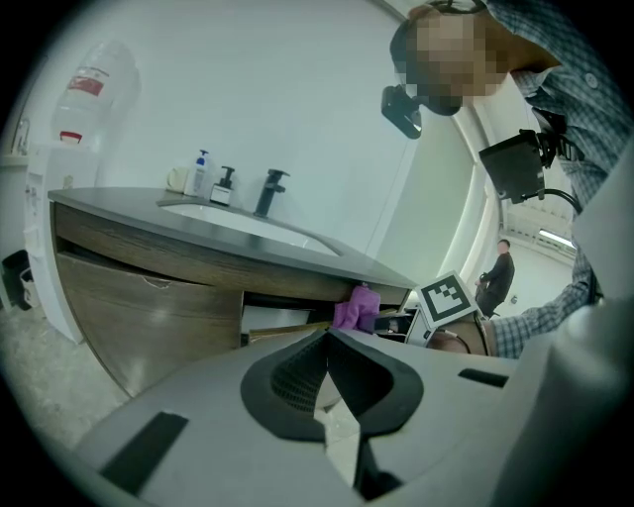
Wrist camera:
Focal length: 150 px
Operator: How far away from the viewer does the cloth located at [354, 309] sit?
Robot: Approx. 264 millimetres
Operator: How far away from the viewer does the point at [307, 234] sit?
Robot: Approx. 617 millimetres
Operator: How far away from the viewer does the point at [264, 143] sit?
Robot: Approx. 505 millimetres
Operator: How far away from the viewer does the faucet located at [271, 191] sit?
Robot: Approx. 514 millimetres
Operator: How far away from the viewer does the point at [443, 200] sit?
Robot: Approx. 1204 millimetres
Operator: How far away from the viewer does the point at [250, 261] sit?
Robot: Approx. 194 millimetres
